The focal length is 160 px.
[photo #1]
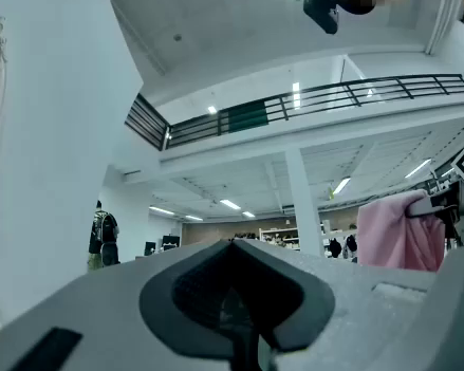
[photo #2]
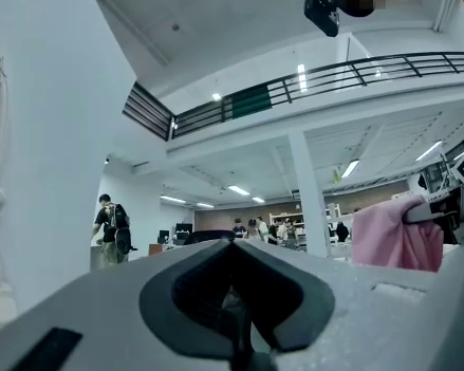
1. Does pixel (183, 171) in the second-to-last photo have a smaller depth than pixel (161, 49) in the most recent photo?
Yes
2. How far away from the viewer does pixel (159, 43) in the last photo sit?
Approximately 332 cm
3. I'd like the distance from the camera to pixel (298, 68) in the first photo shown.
Approximately 414 cm
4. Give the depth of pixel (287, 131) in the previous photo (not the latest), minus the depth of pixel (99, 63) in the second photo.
168 cm
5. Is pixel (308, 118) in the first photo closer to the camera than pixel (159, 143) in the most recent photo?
Yes
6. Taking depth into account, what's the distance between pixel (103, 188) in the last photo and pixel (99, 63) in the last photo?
Approximately 313 cm
